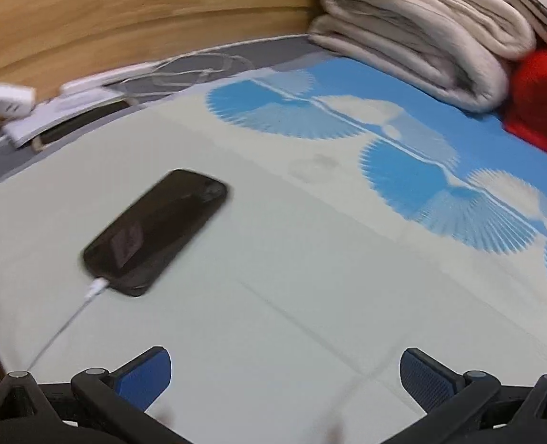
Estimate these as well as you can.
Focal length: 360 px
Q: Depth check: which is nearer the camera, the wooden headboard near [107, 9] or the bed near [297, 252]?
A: the bed
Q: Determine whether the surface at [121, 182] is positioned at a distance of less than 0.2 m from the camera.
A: no
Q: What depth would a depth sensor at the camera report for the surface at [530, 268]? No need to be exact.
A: 0.35 m
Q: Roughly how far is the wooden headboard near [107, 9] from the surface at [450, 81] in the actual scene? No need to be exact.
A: 0.75 m
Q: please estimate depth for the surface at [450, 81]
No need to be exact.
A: 0.71 m
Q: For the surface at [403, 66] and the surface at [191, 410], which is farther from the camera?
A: the surface at [403, 66]
